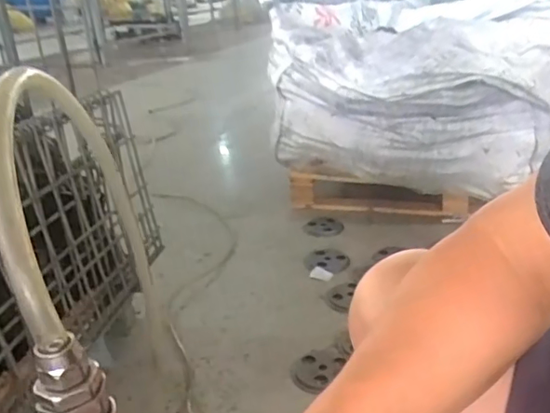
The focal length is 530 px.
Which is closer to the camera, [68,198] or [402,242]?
[68,198]

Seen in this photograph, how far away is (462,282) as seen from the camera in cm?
34.7

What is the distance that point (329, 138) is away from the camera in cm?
149.1

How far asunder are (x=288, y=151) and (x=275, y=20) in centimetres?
41.1

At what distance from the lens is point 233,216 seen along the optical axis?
1.781 m

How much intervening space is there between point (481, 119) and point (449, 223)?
36.7cm

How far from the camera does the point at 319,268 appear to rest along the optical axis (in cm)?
139.6

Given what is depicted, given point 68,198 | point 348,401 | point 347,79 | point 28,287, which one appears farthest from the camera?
point 347,79

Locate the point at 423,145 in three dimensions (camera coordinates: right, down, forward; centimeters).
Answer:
(39.9, -16.2, 138.5)

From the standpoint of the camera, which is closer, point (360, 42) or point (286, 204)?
point (360, 42)

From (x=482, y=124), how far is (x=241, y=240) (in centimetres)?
76.0

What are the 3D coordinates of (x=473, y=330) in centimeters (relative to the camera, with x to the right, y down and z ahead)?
(13.0, 8.1, 33.1)

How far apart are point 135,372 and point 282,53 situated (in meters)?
1.028

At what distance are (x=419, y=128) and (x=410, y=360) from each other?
1.106 m

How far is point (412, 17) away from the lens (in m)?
2.013

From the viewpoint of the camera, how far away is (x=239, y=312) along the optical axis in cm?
125.6

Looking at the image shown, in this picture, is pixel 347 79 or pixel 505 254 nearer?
pixel 505 254

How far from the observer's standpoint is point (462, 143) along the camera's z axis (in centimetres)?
135.7

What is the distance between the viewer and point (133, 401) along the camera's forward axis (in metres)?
1.016

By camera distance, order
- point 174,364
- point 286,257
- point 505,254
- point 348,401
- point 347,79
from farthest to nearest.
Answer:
point 286,257 > point 347,79 > point 174,364 > point 505,254 > point 348,401

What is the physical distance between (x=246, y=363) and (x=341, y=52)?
2.711ft

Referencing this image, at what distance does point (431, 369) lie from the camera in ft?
1.052

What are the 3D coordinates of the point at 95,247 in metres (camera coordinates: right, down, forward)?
(-0.321, 0.075, 0.978)
